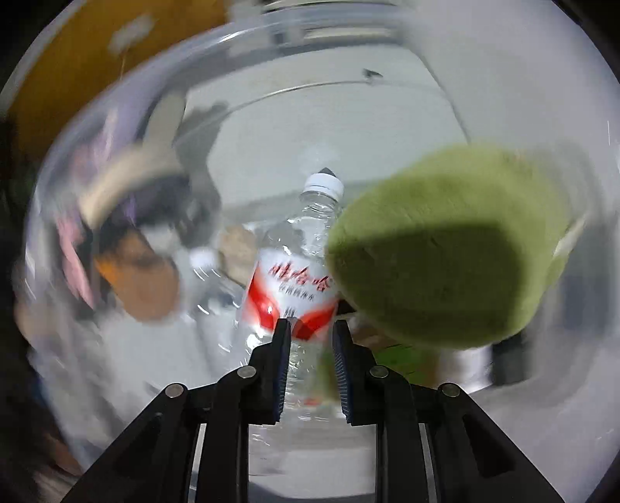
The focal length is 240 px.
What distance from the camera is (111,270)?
254 mm

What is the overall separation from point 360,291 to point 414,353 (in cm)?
10.6

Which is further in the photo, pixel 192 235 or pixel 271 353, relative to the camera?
pixel 192 235

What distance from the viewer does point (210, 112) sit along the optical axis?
0.28 meters

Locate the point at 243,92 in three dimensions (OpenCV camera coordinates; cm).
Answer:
(-10.4, -26.4, 28.1)

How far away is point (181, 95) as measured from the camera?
217 mm

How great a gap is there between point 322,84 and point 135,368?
1.707ft

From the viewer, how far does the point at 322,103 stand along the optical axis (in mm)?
266

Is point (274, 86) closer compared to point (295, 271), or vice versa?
point (295, 271)

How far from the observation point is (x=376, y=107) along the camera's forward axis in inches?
10.14

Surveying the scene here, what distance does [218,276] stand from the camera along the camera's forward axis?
0.730ft

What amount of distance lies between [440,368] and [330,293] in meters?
0.13

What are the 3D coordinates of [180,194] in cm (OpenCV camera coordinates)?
(-16.3, -8.9, 25.5)

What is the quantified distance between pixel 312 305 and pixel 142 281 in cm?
25.0

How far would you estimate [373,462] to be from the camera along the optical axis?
9.43 inches

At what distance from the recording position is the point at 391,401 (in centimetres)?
6.1

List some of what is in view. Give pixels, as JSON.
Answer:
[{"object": "labelled water bottle", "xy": [288, 286]}, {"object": "green plush", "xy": [445, 247]}]
